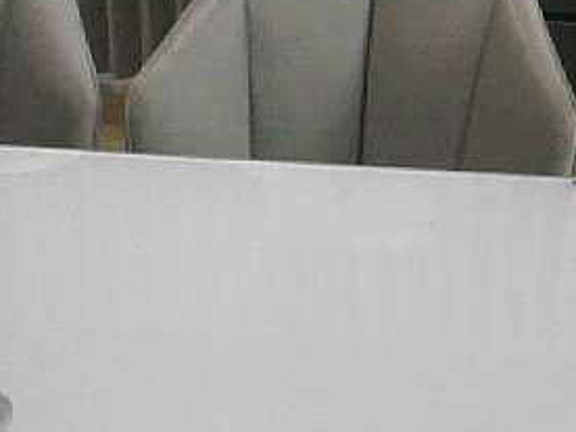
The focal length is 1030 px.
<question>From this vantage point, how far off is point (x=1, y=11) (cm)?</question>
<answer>Point (x=1, y=11) sits about 116.5 centimeters away.</answer>
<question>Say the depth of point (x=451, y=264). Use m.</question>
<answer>About 0.685 meters.</answer>
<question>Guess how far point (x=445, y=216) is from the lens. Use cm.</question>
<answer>I'd estimate 77.4 centimeters.</answer>
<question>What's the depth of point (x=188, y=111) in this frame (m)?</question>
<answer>Roughly 1.120 meters from the viewpoint.</answer>
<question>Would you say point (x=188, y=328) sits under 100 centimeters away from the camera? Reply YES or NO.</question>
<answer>YES</answer>
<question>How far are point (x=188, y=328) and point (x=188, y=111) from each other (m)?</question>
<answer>Looks like 0.561 meters.</answer>
